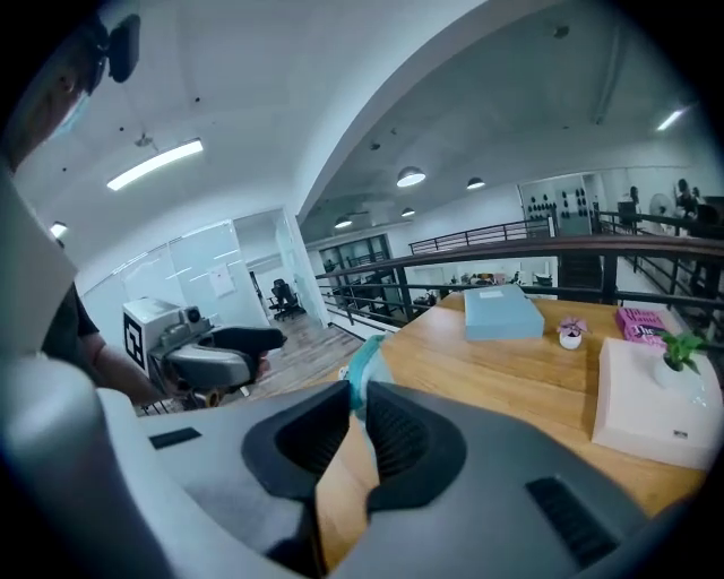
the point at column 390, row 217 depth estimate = 18.8 ft
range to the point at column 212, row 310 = 6.9 ft
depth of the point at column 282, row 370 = 7.1 ft
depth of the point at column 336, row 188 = 14.8 ft
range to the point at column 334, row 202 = 16.9 ft
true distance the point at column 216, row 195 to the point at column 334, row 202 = 12.3 ft
